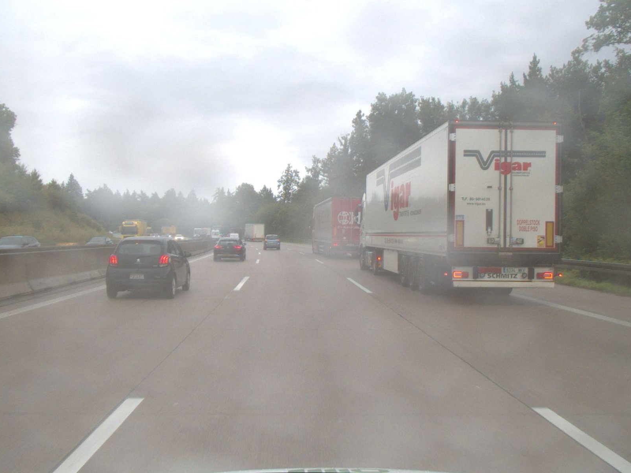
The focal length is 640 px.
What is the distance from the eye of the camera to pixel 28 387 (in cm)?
644

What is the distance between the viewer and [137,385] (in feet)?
21.4

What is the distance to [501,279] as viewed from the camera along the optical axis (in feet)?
44.9

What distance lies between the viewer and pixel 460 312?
529 inches

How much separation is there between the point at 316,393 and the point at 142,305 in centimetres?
839

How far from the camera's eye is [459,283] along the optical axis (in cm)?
1355

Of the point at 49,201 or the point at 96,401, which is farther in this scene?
the point at 49,201

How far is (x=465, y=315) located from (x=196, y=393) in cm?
838

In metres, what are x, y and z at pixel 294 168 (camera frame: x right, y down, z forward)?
(-1.39, -4.21, 41.09)

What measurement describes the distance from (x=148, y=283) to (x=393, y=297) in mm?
5256

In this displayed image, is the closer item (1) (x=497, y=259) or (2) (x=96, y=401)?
(2) (x=96, y=401)

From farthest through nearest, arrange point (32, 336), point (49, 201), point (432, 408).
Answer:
point (49, 201), point (32, 336), point (432, 408)

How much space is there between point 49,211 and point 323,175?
95.1ft

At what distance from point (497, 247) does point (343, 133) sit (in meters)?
28.2

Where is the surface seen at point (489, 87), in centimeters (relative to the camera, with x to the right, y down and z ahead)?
(364, -298, 1340)

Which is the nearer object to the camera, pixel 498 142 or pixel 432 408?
pixel 432 408

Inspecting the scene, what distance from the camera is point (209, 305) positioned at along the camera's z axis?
1394 cm

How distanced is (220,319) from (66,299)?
5.63m

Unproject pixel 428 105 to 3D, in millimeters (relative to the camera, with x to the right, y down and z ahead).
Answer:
(2364, -2627, 13400)

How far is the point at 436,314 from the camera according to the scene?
1349 cm

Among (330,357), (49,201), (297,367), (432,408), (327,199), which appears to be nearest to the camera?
(432,408)

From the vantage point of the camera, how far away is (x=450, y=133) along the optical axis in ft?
44.6

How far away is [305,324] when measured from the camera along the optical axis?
36.0 feet
